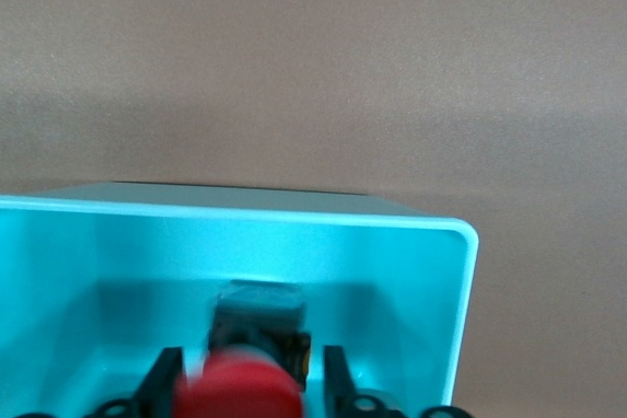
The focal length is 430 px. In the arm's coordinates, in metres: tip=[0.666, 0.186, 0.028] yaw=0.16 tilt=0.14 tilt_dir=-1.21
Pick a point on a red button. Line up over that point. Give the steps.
Red button: pixel (239, 414)
Where the gripper would land: (253, 368)
Error right in the picture: about -0.002 m
Error up in the picture: about 0.011 m (measured parallel to the ground, though from here the point appears below the landing spot)
Picture right, in the arm's axes = (cos(yaw), sin(yaw)) = (cos(0.16), sin(0.16)) = (0.987, 0.159)
Picture up, in the arm's axes = (-sin(yaw), cos(yaw)) = (-0.159, 0.987)
Move = error right * picture right + error up * picture up = -0.002 * (0.987, 0.159) + 0.011 * (-0.159, 0.987) = (-0.004, 0.011) m
New position = tip + move = (0.666, 0.186) + (-0.004, 0.011) = (0.662, 0.197) m
Distance to move = sqrt((-0.004)^2 + 0.011^2) = 0.012 m
Lined up before the move (within 0.02 m)? 0.012 < 0.02, so yes
